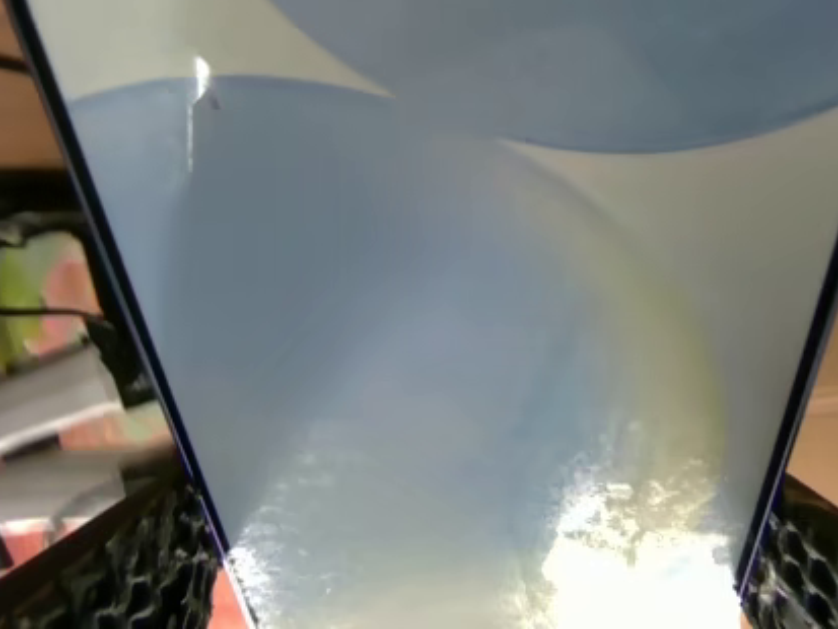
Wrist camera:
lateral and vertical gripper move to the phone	Left by 0.1 cm, up by 5.7 cm
